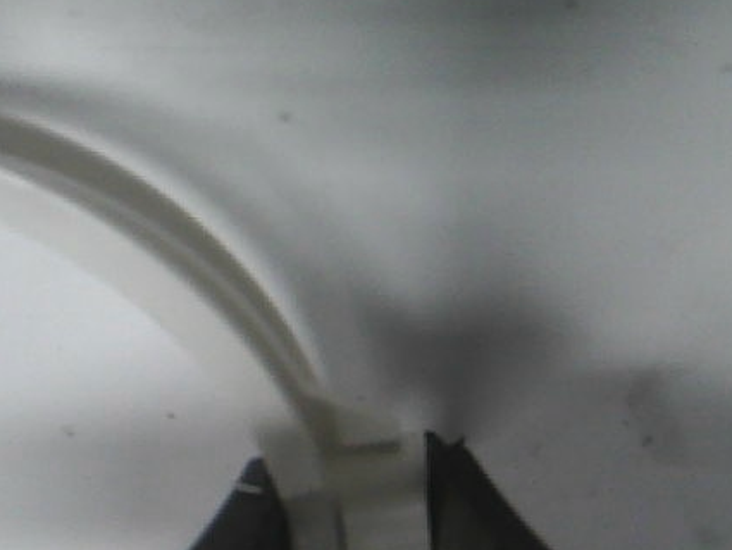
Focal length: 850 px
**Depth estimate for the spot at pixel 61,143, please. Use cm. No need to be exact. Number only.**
11

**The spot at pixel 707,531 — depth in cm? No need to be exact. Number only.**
14

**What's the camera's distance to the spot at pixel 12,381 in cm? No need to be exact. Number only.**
13

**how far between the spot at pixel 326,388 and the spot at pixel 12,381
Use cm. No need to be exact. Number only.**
5

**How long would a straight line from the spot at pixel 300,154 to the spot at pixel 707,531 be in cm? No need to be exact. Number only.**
9

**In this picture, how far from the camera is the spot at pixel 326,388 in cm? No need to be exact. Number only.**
13

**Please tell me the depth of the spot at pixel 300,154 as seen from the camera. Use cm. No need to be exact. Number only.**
12

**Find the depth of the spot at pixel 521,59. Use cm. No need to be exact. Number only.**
12

